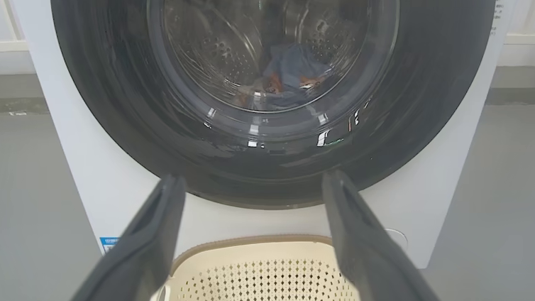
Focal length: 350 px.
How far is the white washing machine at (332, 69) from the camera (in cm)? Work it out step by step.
True size: about 58.1 cm
Endpoints: (37, 69), (493, 69)
Apparent size = 493 - 37 = 456 px
Depth = focal length * true size / apparent size = 350 * 58.1 / 456 = 44.6 cm
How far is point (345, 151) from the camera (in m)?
0.455
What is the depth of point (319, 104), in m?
0.483
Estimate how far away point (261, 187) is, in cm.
47.0
